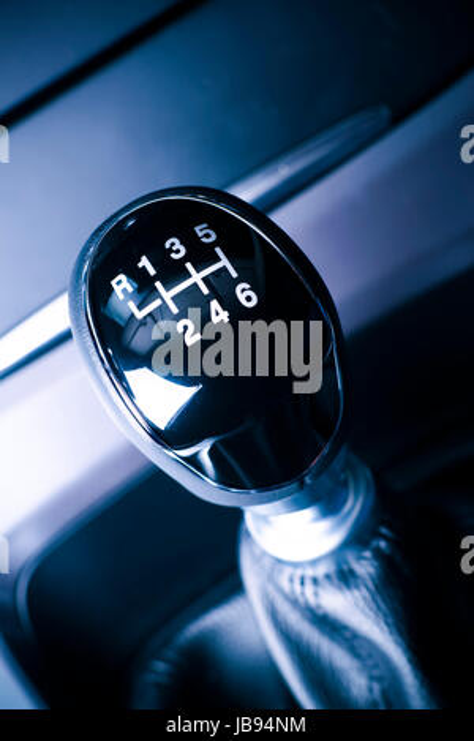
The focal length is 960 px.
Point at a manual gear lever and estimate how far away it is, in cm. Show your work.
Pixel: (252, 425)
Opposite edges: (142, 198), (389, 705)
Size in pixels = sqrt((389 - 142)^2 + (705 - 198)^2) = 564 px
True size: about 14.5 cm
Distance = focal length * true size / size in pixels = 960 * 14.5 / 564 = 24.7 cm
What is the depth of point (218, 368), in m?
0.24
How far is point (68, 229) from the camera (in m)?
0.32
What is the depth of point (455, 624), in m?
0.31
